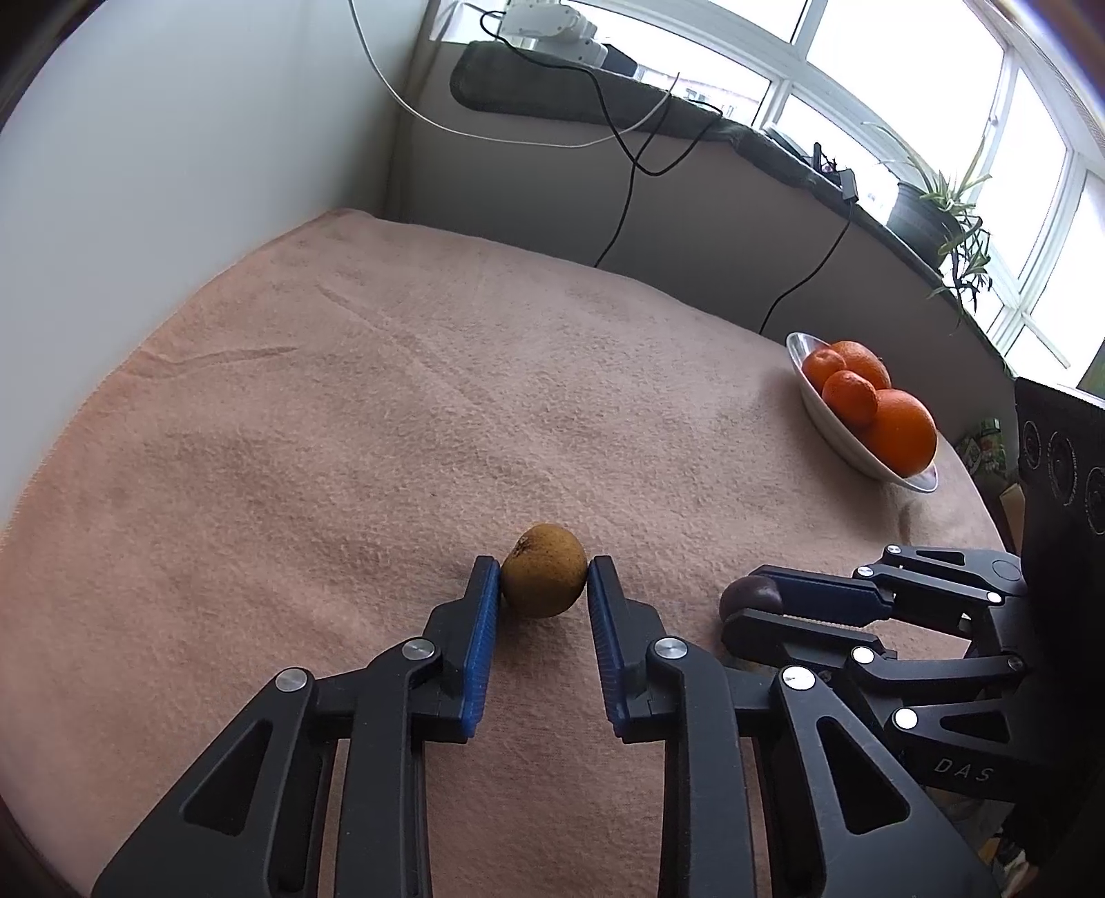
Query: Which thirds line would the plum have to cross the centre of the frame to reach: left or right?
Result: left
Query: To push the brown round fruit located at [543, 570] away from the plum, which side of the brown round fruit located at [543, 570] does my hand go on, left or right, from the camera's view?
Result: right
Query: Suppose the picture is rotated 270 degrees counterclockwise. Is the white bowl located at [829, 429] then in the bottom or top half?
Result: bottom
